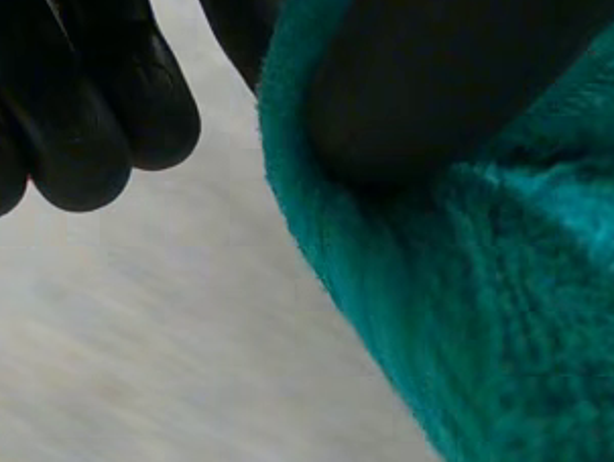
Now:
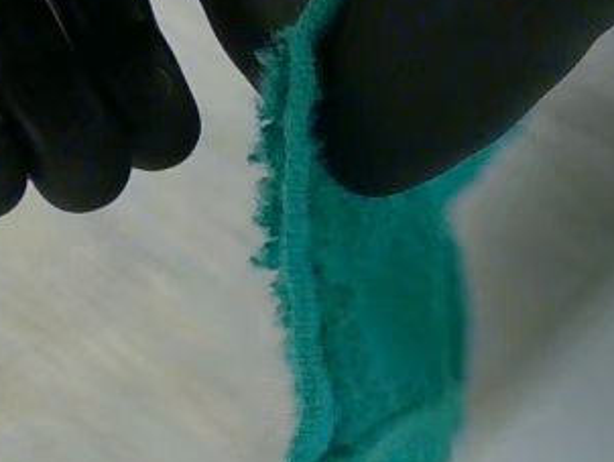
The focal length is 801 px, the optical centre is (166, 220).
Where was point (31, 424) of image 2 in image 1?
out of view
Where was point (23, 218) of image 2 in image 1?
out of view
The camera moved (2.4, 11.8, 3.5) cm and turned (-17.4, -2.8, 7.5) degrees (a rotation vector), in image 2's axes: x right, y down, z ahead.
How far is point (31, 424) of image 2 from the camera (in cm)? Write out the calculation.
In image 1: out of view, so can't triangulate
Estimated depth ≈ 52.6 cm
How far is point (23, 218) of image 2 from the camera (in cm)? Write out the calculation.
In image 1: out of view, so can't triangulate
Estimated depth ≈ 52.2 cm
